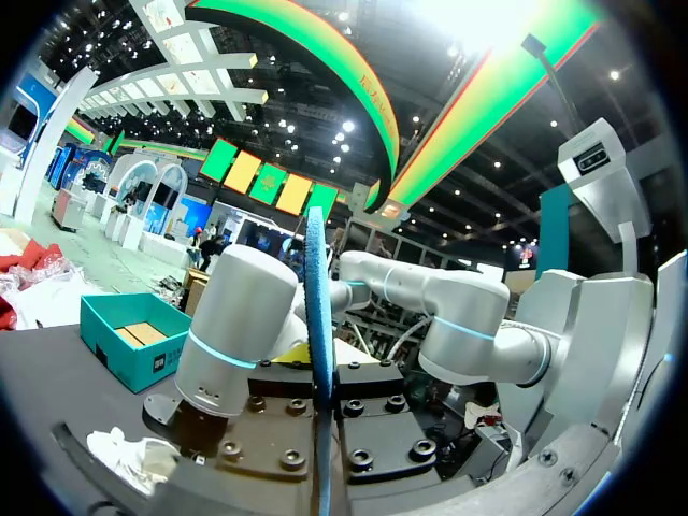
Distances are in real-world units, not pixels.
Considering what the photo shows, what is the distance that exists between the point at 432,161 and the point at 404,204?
209.0 centimetres

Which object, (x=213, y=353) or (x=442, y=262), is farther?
(x=442, y=262)

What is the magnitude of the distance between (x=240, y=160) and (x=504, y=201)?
8.300 meters

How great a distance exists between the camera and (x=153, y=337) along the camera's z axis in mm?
608

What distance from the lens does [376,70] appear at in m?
3.656

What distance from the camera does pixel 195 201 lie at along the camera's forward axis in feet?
19.597

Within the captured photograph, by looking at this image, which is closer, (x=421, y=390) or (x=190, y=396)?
(x=190, y=396)

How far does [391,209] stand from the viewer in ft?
22.504

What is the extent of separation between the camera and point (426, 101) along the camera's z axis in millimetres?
3941

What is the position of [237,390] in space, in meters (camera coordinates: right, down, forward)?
(-0.103, 0.144, 0.196)

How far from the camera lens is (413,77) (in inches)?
138.52

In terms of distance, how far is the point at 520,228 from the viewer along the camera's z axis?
220.94 inches

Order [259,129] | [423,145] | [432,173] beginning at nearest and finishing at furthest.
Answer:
[423,145] < [432,173] < [259,129]

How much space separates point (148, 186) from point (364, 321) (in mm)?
6171

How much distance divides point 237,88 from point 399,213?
6098mm

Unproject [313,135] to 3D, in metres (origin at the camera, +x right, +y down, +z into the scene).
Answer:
(-0.603, -3.498, 6.005)

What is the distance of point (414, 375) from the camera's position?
2291 mm

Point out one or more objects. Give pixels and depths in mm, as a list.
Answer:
- sweeping green-lit arch [360, 81]: 3405 mm
- high dark ceiling [479, 191]: 5447 mm
